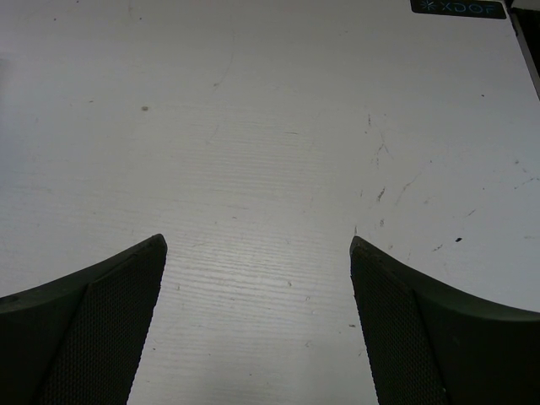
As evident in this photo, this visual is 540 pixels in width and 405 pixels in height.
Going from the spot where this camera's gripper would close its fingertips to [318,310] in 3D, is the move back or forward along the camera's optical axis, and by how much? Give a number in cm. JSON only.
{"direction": "forward", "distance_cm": 8.7}

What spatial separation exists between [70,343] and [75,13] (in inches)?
17.42

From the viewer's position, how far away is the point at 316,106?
0.322m

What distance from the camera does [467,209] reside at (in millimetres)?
273

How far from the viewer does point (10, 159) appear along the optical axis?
0.293 metres

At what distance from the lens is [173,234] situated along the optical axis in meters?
0.261

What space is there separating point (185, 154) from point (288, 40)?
0.595 ft

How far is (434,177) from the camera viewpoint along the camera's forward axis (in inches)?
11.27

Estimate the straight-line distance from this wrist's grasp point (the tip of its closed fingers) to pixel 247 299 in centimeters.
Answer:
10.4

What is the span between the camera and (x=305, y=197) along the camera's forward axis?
277 millimetres

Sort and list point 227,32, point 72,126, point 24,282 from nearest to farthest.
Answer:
point 24,282 < point 72,126 < point 227,32

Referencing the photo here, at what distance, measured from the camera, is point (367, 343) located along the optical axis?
120mm

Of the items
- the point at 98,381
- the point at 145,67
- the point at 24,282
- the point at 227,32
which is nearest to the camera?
the point at 98,381

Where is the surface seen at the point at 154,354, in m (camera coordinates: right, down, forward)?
(-0.078, 0.100, 0.222)

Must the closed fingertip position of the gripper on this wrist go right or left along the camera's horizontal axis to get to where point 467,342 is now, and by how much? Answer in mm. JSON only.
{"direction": "right", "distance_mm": 42}

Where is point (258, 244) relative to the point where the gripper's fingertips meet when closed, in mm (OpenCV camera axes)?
(-3, 12, 109)

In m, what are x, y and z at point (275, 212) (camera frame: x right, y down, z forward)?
(0.004, 0.004, 0.271)

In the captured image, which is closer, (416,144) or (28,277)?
(28,277)

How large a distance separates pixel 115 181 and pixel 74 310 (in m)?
0.223

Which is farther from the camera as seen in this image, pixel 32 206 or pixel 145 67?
pixel 145 67

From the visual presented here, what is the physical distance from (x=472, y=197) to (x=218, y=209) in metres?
0.215

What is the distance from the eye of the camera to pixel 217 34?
0.370 meters

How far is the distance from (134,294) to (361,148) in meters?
0.240

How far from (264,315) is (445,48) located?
0.343m

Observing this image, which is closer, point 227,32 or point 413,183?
point 413,183

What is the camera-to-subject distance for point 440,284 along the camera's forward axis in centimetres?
9.2

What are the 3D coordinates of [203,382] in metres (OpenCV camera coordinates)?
(-0.044, 0.115, 0.215)
